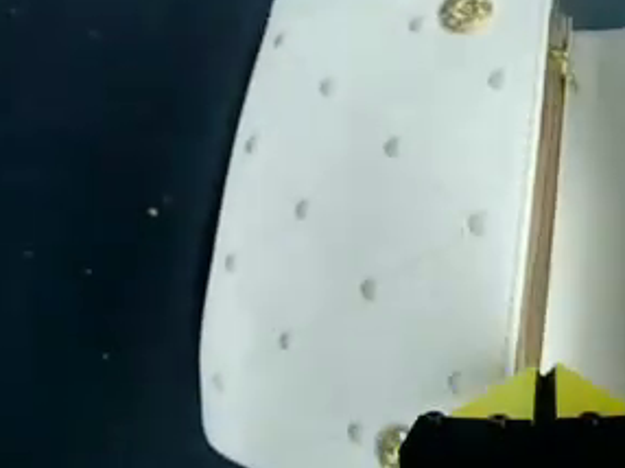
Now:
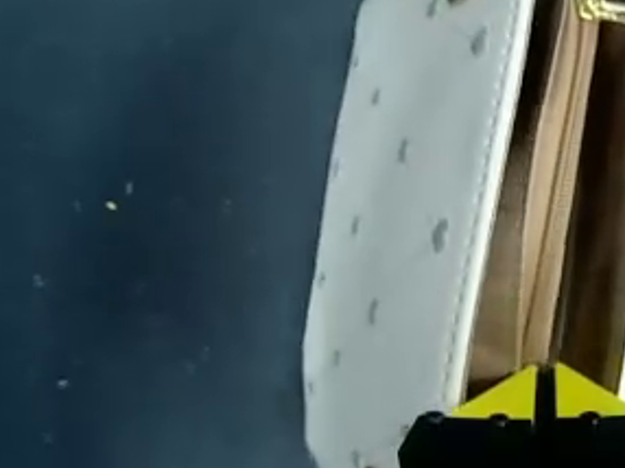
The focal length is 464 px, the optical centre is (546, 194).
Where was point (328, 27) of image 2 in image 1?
hidden
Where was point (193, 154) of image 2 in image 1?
[219, 173]
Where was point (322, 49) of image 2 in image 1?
hidden
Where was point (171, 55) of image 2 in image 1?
[199, 94]
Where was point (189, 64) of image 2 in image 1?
[214, 101]
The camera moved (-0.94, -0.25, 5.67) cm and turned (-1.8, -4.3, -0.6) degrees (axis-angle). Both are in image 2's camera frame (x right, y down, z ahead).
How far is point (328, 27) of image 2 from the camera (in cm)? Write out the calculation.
Same point in image 1: hidden, so can't triangulate
Depth ~ 18.0 cm
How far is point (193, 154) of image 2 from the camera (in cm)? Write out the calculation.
Same point in image 1: (219, 173)
Lens distortion: too large to triangulate
Depth ~ 14.0 cm
